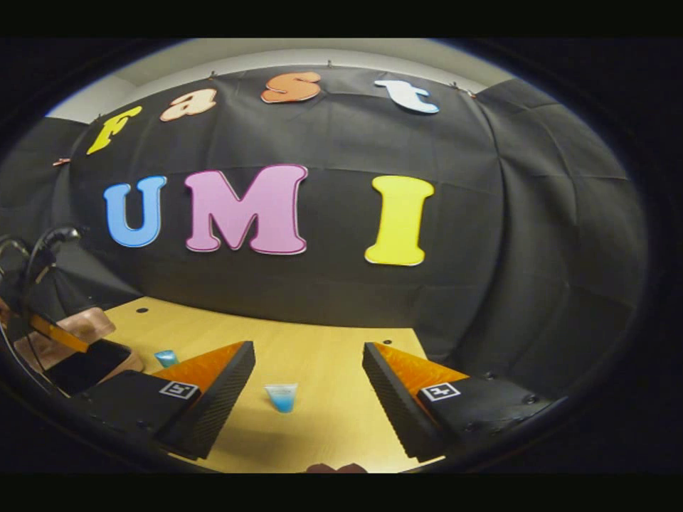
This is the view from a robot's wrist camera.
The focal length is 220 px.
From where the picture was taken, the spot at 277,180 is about 52 cm away.
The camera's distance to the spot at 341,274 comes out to 60 cm.
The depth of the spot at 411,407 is 6 cm.
